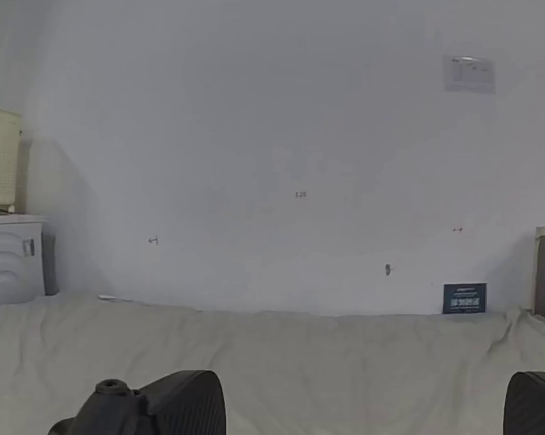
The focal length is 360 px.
I'm checking: the point at (163, 338) further than 2 m from the camera? Answer yes or no. -> No
What is the depth value of the point at (155, 347)? Use m. Round it. Just the number. -> 0.9
Taking 3.1 m as the threshold, is the point at (350, 213) beyond it from the camera? Answer yes or no. -> No
Estimate depth: the point at (228, 156). Use m. Round it. Just the number. -> 1.5
Looking at this photo, would you say the point at (437, 286) is nearer to the camera than the point at (146, 153)? Answer yes or no. -> Yes
